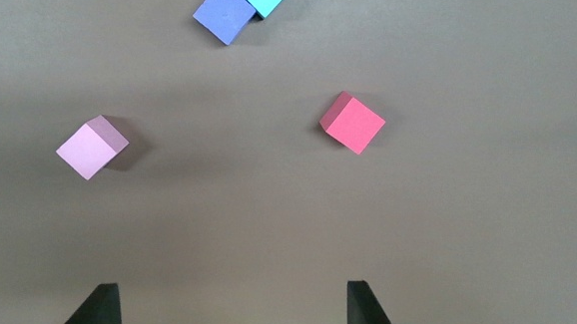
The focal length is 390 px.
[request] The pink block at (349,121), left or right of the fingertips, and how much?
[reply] 0.138 m right.
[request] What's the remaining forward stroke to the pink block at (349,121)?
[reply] ~0.374 m.
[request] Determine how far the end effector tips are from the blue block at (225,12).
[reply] ~0.402 m.
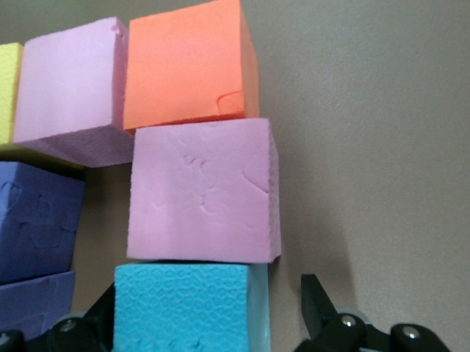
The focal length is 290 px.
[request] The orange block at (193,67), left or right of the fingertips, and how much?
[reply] 0.009 m left.
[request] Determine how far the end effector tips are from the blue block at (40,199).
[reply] ~0.112 m.
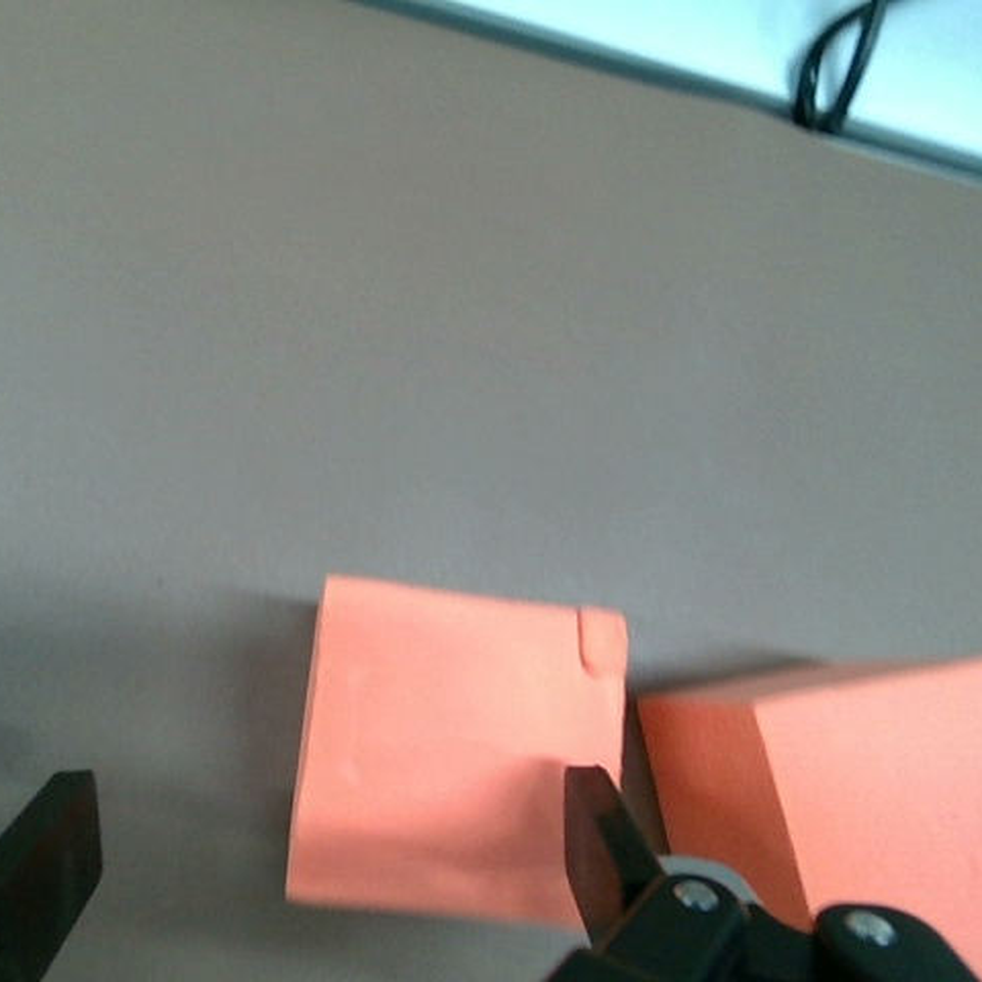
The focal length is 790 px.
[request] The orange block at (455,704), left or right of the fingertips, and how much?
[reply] 0.024 m right.
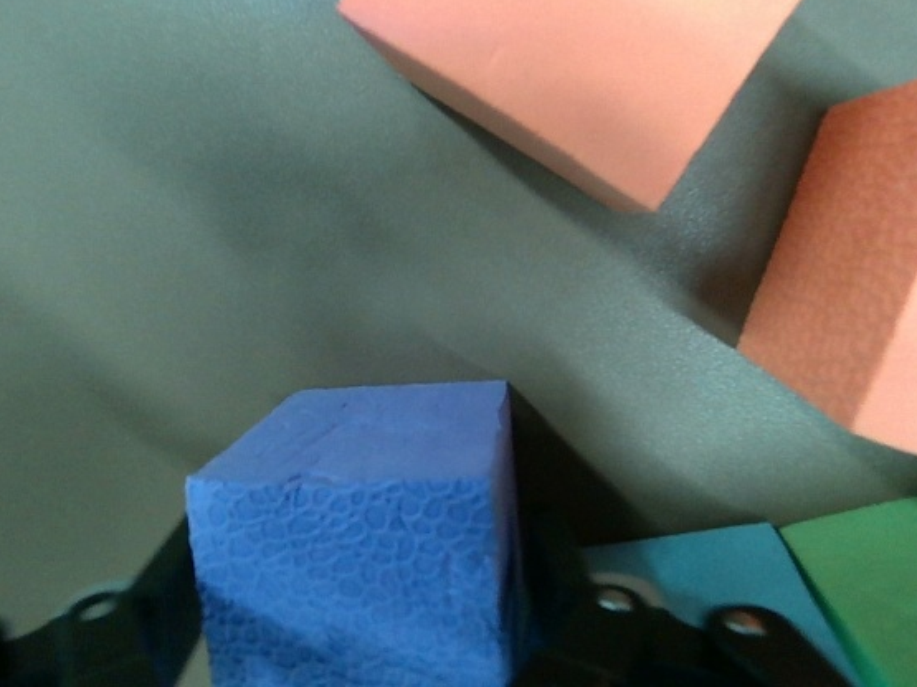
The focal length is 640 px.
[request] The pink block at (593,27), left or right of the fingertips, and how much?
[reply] 0.037 m right.
